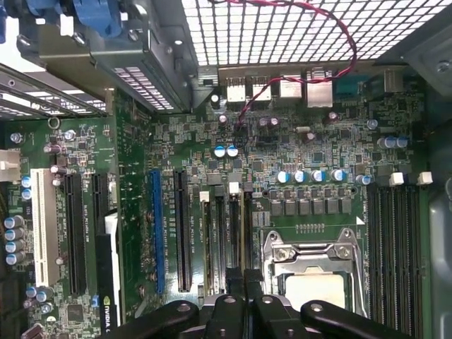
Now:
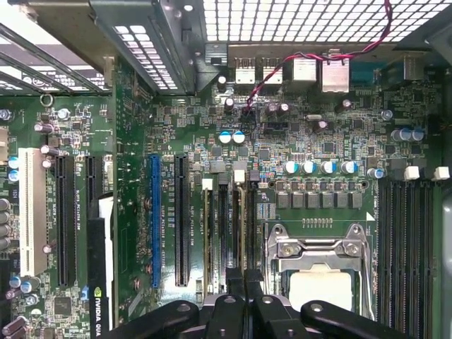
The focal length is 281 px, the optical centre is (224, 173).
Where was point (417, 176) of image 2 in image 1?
[402, 181]
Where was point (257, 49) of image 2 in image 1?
[245, 70]
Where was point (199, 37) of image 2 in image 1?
[191, 63]
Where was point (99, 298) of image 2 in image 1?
[108, 306]
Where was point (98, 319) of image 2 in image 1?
[108, 325]
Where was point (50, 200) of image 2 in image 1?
[60, 215]
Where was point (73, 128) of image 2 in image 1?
[79, 147]
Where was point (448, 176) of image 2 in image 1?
[431, 180]
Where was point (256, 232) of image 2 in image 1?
[252, 238]
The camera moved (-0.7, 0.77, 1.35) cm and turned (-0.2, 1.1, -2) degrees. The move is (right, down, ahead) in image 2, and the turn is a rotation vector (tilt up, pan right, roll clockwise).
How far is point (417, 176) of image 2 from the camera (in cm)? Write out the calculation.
Match in image 1: (402, 181)
Lens distortion: small
With the camera's turn undone = (402, 181) rotated by (0.2, -1.1, 2) degrees = (394, 186)
Disparity in x = 394 - 417 = -23 px
Pixels from centre = 394 - 224 = 170 px
Depth = (focal length * move right - pixels from centre * move ahead) / disparity = (281 * (-0.7) - 170 * 1.35) / (-23) = (-196.7 - 229.5) / (-23) = -426.2 / (-23) = 18.5 cm
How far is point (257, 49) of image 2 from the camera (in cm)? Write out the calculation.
Match in image 1: (245, 70)
Lens distortion: small
With the camera's turn undone = (245, 70) rotated by (0.2, -1.1, 2) degrees = (243, 70)
Disparity in y = 70 - 49 = 21 px
Pixels from centre = 70 - 173 = -103 px
Depth = (focal length * move down - pixels from centre * move ahead) / disparity = (281 * 0.77 - (-103) * 1.35) / 21 = (216.37 - (-139.05)) / 21 = 355.42 / 21 = 16.9 cm
